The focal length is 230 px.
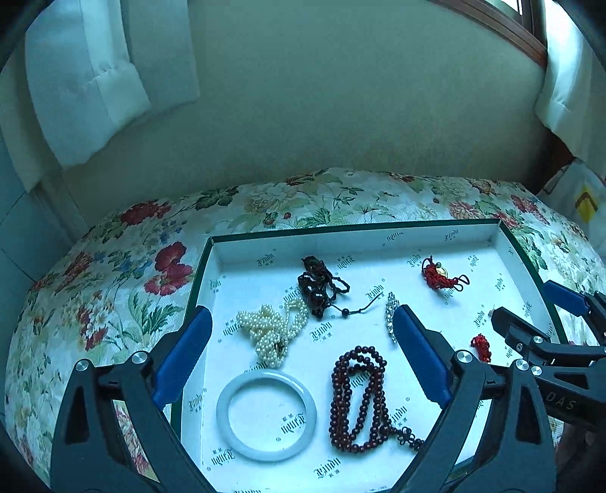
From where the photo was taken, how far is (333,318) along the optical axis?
0.605 feet

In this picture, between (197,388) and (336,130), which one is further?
(336,130)

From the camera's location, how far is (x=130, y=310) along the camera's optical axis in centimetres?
19.3

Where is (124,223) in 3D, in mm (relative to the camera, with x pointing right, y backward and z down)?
(-323, -331, -39)

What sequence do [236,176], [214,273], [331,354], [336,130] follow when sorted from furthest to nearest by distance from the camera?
[236,176] → [336,130] → [214,273] → [331,354]

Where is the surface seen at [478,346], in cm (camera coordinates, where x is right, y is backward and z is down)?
(14.9, -14.2, 8.5)

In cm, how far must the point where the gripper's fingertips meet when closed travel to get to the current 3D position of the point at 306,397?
6.8

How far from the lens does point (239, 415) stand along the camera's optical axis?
130 mm

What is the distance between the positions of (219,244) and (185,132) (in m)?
0.263

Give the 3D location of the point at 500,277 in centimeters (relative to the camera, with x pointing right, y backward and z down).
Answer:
(22.5, -19.2, 3.6)

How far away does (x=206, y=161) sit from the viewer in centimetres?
37.5

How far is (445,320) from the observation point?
17.1cm

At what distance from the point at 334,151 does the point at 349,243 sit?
24.7 cm

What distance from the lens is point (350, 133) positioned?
1.237 ft

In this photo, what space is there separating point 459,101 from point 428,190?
0.231 metres

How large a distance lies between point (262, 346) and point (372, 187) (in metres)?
0.260

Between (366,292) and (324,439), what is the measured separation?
12.9 cm

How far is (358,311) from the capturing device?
0.186 metres

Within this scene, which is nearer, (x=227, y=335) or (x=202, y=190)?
(x=227, y=335)

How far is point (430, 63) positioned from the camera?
0.909ft

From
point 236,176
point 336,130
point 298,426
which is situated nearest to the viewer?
point 298,426

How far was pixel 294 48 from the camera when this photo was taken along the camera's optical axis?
0.266 meters

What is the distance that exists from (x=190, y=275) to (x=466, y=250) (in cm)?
31.7

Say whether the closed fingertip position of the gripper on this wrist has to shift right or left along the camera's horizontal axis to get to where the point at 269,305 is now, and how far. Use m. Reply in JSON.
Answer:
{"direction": "left", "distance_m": 0.027}

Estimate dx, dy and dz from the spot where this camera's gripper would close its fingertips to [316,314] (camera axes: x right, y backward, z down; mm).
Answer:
(11, -55, 22)

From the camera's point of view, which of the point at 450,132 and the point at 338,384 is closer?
the point at 338,384

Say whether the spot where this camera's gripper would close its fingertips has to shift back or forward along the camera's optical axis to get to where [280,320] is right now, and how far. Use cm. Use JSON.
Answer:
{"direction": "forward", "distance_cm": 4.5}
